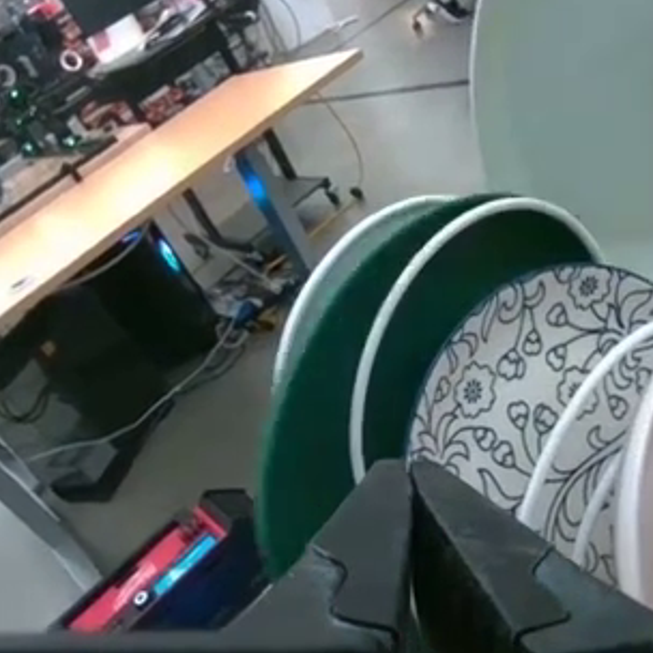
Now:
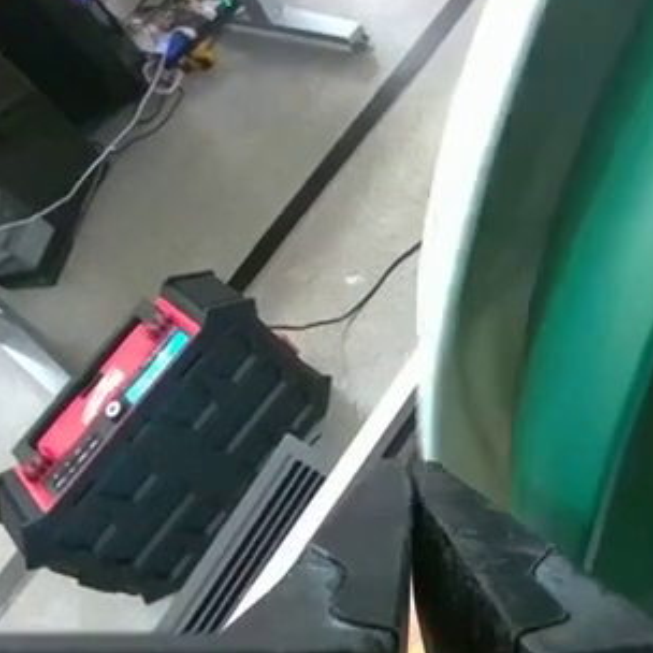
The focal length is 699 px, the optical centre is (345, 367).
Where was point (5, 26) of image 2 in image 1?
[112, 289]
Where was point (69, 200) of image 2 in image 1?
[135, 428]
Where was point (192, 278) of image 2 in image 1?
[225, 492]
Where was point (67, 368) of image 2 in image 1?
[105, 575]
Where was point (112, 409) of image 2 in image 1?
[140, 598]
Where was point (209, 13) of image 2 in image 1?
[276, 289]
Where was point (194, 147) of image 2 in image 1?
[248, 392]
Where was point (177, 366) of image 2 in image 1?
[201, 566]
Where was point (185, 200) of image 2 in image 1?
[234, 435]
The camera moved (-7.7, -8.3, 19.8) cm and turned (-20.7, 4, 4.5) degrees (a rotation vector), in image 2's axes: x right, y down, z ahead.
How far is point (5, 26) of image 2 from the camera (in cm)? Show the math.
Match in image 1: (112, 289)
Lens distortion: small
Without the rotation = (112, 289) rotated by (20.7, -4, -4.5) degrees = (9, 28)
Parallax in x = 9 - 5 = 4 px, too small to triangulate
Depth by eye ≈ 194.3 cm
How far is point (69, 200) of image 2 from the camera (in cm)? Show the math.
Match in image 1: (135, 428)
Lens distortion: small
Without the rotation = (135, 428) rotated by (20.7, -4, -4.5) degrees = (68, 189)
Parallax in y = 189 - 200 = -11 px
Pixels from centre = 189 - 367 = -178 px
Depth = (focal length * move down - pixels from centre * move ahead) / parallax = (699 * (-8.3) - (-178) * 19.8) / (-11) = (-5801.7 - (-3524.4)) / (-11) = -2277.3 / (-11) = 207.0 cm
